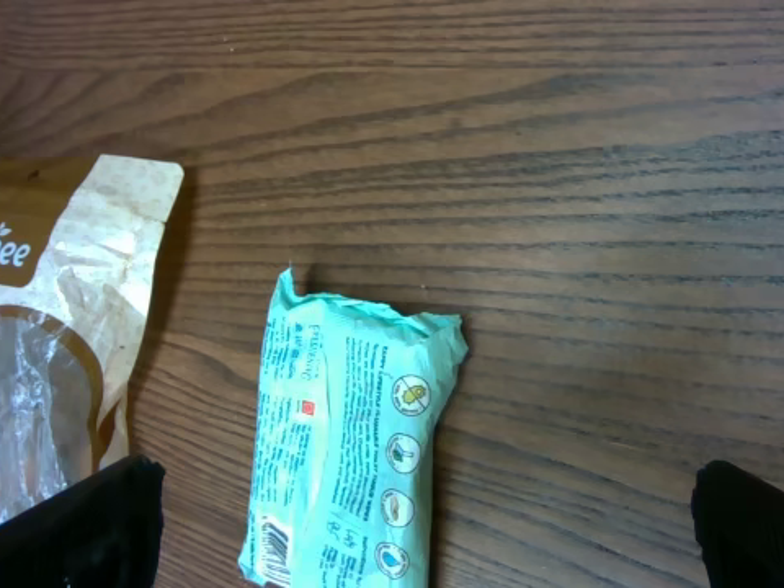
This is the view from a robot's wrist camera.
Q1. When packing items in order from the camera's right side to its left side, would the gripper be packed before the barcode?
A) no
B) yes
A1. B

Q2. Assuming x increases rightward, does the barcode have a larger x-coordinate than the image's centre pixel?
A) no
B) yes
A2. A

